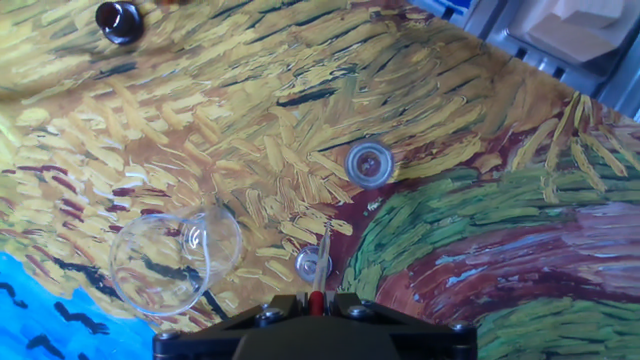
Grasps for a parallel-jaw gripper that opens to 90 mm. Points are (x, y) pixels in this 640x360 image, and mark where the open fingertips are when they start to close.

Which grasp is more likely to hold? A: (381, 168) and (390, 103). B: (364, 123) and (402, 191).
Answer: B

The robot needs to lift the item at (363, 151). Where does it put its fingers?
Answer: [[335, 156], [402, 174]]

